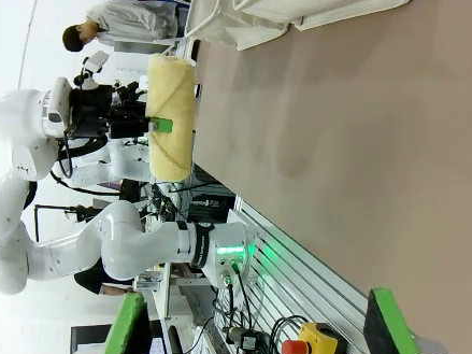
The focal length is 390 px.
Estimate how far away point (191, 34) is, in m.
0.764
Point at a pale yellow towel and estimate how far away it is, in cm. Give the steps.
Pixel: (172, 117)
Edges: (166, 180), (173, 56)
Size in pixels = sqrt((173 - 166)^2 + (180 - 56)^2) = 124 px
Actual size ≈ 21.2 cm
Depth = focal length * actual size / size in pixels = 390 * 21.2 / 124 = 66.7 cm
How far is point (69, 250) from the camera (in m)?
0.876
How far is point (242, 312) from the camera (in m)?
1.068
